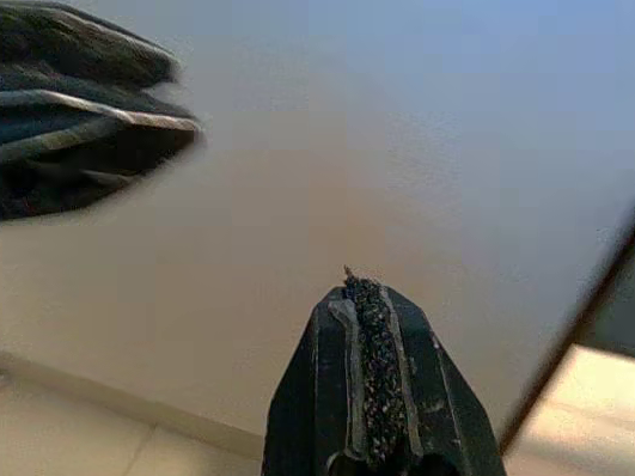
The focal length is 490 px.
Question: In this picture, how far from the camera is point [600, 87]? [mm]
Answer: 361

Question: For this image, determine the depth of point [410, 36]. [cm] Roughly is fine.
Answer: 38

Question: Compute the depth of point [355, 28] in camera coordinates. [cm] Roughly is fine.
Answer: 38

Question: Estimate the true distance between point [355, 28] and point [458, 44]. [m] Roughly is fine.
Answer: 0.08

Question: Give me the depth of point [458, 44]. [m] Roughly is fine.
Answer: 0.37

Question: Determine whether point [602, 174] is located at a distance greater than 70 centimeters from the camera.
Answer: no

